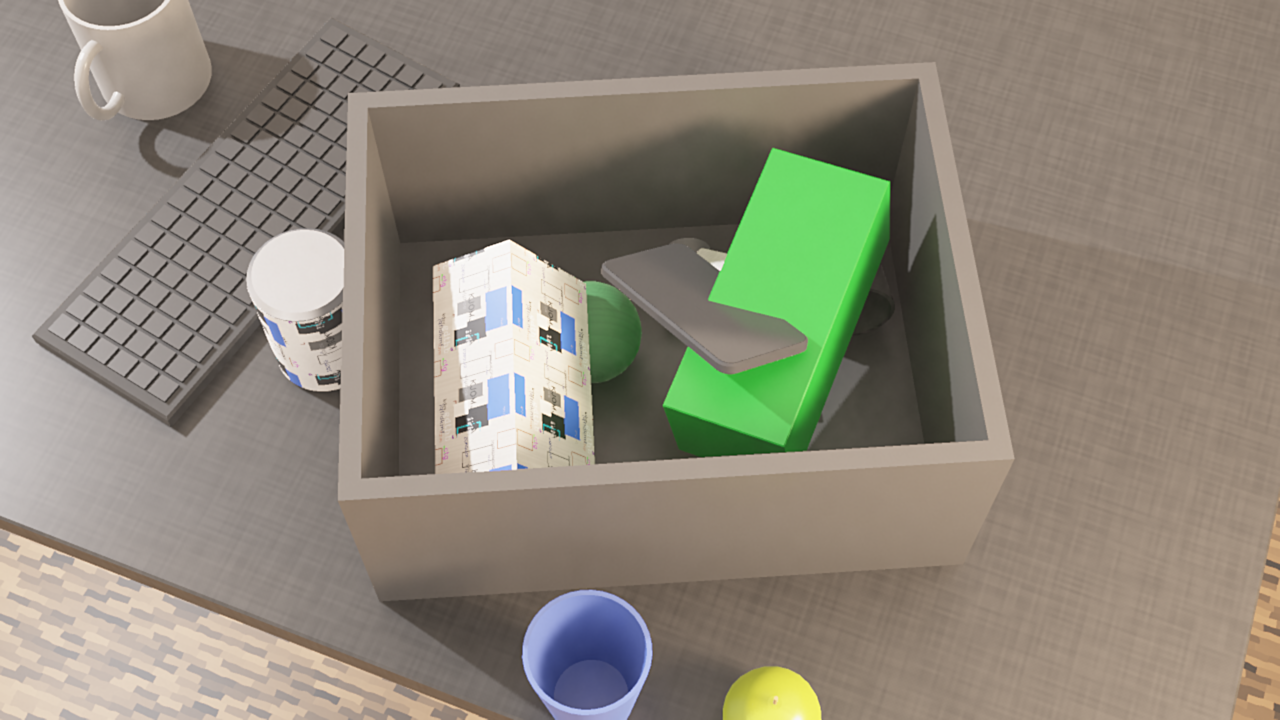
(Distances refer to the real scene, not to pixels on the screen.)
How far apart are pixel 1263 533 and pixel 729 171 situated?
0.453 m

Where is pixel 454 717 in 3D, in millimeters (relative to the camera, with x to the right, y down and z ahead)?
(-226, 436, 1933)

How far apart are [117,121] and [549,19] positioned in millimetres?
359

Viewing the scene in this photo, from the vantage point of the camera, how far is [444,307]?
104.5 centimetres

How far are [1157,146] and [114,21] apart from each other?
84.2 centimetres

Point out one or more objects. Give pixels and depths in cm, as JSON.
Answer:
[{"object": "keyboard", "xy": [215, 225], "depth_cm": 120.3}, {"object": "box", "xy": [510, 364], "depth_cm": 100.0}]

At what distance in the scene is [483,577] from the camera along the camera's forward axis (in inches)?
41.39

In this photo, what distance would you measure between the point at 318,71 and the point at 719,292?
439 millimetres

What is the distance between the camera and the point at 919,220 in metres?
1.104

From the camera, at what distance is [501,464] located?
98.1 centimetres

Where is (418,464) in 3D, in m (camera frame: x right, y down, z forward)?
(-0.157, 0.074, 1.123)

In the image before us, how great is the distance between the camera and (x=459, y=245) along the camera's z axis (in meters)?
1.212

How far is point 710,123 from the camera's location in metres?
1.107

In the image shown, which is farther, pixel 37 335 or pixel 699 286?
pixel 37 335

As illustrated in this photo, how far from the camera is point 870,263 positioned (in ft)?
3.520

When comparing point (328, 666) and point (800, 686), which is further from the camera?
point (328, 666)

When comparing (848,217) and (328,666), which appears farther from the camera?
(328,666)

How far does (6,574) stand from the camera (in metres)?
2.021
